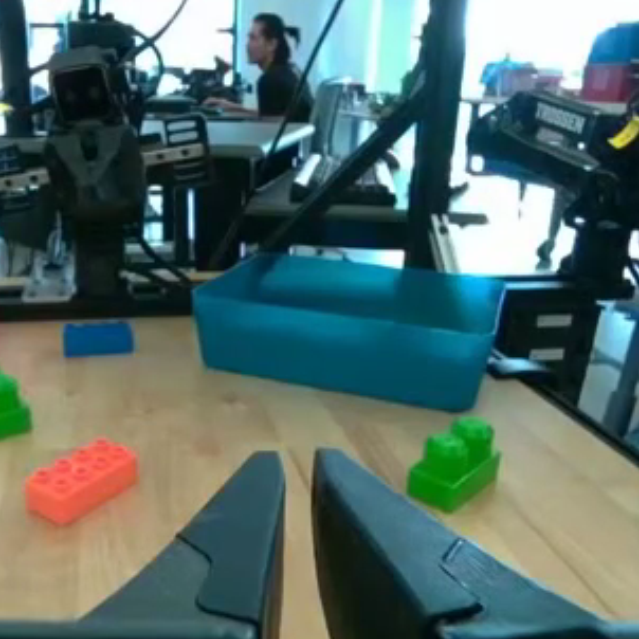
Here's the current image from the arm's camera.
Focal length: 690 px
Would a person facing the camera see the orange block at pixel (x=70, y=485) to the left of the green block at pixel (x=458, y=468)?
no

Which side of the green block at pixel (x=458, y=468) is the midpoint between the orange block at pixel (x=70, y=485) and the green block at pixel (x=458, y=468), right or left?
left

